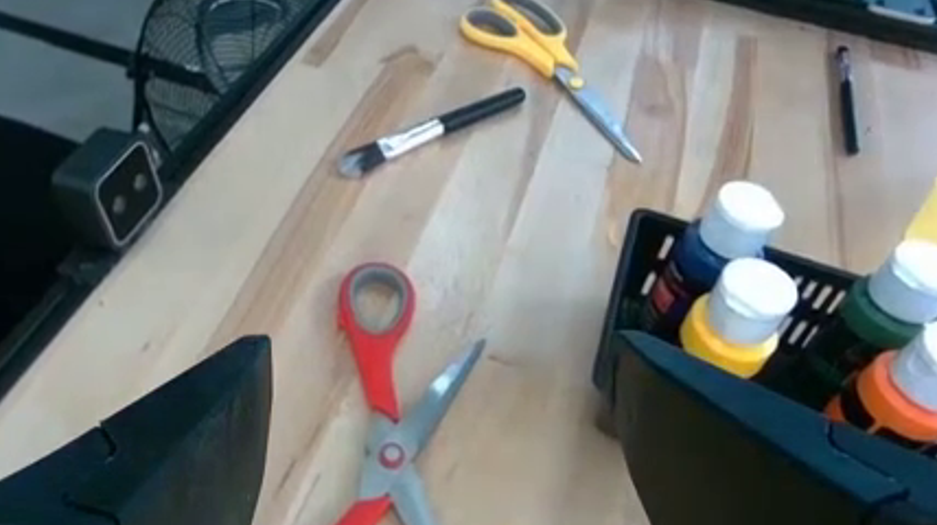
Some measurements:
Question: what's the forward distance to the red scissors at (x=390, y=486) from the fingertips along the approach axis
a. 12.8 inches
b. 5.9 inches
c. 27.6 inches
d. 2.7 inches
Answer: b

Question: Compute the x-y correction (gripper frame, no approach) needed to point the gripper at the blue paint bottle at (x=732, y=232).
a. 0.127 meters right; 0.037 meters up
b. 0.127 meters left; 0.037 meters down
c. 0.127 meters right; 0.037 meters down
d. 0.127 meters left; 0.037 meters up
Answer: c

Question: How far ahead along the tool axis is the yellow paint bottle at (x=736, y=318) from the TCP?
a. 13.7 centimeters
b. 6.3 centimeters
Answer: a

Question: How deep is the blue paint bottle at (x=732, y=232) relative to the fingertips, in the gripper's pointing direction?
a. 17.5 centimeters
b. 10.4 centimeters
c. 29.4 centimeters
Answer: a

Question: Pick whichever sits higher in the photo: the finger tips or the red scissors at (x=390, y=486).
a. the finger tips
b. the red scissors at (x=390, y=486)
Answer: a

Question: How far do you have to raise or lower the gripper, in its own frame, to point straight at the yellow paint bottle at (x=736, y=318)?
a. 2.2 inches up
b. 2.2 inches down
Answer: b

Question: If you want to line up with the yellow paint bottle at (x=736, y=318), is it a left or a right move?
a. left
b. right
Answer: b

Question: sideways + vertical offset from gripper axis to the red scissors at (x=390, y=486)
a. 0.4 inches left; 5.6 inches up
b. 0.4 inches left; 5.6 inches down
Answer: b

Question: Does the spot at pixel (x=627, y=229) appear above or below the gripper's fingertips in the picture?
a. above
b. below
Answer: a

